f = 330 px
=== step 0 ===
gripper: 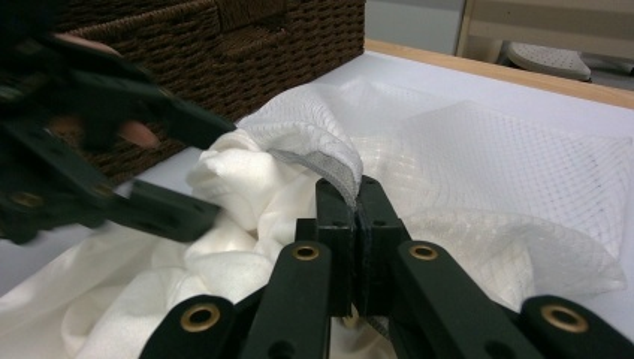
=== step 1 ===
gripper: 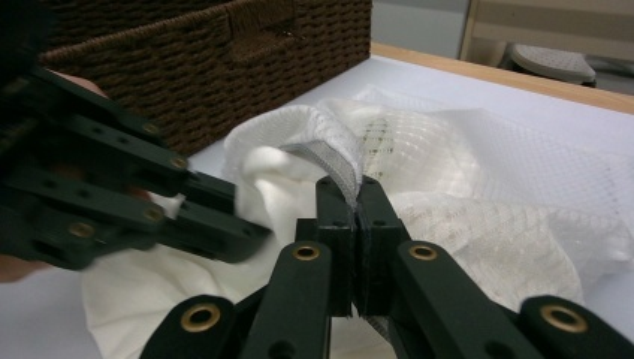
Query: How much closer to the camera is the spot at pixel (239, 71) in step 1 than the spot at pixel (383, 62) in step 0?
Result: 0.118 m
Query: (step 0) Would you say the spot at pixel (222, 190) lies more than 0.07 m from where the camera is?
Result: Yep
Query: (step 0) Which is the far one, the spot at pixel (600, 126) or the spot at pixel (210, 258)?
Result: The spot at pixel (600, 126)
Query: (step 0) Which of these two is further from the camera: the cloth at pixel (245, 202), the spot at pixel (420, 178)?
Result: The spot at pixel (420, 178)
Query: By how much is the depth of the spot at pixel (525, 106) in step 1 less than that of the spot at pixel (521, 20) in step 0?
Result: 0.845 m
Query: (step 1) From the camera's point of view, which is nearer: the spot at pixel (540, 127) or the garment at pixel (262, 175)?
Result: The garment at pixel (262, 175)
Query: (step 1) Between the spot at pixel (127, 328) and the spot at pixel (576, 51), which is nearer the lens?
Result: The spot at pixel (127, 328)
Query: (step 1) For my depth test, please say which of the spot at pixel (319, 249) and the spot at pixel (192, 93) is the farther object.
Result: The spot at pixel (192, 93)
